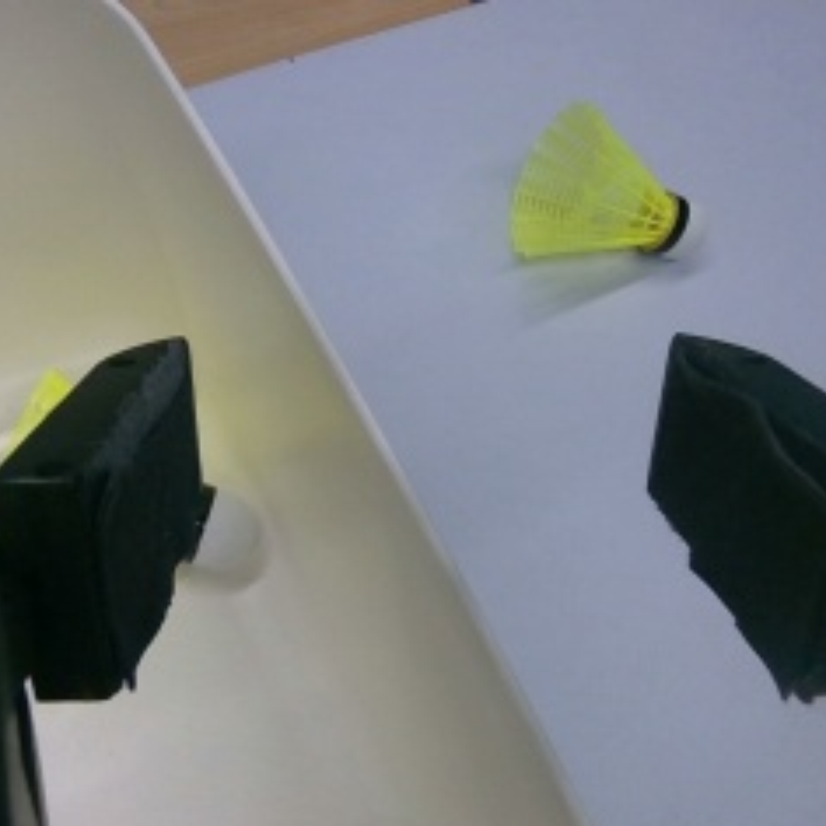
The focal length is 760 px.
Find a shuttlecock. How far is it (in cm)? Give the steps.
Position in the image: (593, 204)
Endpoints: (549, 254), (642, 164)
Size in the image = √((642 - 549)² + (254 - 164)²) = 129 px
Real size ≈ 5.1 cm
Distance from the camera = focal length × real size / size in the image = 760 × 5.1 / 129 = 30.0 cm
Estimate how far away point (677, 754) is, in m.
0.253
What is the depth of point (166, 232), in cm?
22.2
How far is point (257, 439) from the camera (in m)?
0.249
